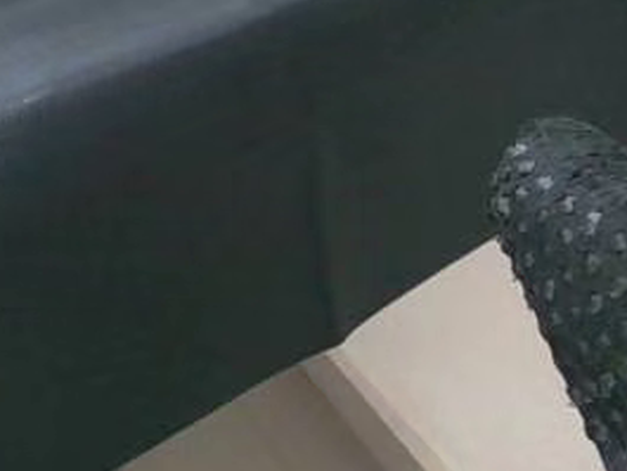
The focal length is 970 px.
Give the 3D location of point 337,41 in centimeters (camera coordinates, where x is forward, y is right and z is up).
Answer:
(22.5, 0.5, 4.5)

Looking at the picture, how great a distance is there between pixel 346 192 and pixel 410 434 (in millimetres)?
638

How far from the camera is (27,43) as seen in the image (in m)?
0.204

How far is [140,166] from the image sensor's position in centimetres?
21.1

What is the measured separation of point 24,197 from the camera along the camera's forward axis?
0.199 m

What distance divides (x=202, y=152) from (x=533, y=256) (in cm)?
13.2

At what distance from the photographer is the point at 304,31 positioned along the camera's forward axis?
0.721 ft

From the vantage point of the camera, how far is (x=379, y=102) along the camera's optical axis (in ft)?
0.793

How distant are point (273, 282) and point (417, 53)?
0.227ft

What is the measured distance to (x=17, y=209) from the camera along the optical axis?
0.652 feet

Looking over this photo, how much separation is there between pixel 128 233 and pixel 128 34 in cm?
4.5

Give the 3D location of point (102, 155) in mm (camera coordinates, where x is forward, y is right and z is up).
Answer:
(205, -46, 17)

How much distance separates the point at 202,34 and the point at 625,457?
5.82 inches

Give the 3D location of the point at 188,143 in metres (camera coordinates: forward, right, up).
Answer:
(0.215, -0.028, 0.021)

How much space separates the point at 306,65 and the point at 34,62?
0.063 metres

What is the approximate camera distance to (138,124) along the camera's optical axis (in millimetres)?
207

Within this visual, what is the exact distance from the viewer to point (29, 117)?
0.639 feet

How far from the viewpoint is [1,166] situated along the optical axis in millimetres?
194
